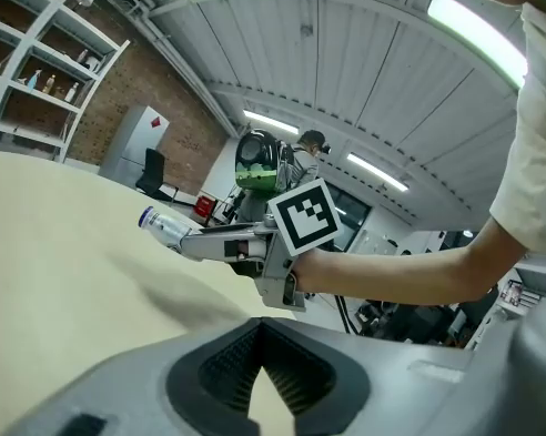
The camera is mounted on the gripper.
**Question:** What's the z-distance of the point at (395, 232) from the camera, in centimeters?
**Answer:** 410.1

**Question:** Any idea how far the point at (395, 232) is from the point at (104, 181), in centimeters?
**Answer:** 544.0

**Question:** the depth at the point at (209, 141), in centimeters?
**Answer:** 428.7

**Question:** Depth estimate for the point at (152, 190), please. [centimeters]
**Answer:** 194.9

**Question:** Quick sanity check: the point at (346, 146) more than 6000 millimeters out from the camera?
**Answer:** No

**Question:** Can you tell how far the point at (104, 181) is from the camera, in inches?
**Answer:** 18.8

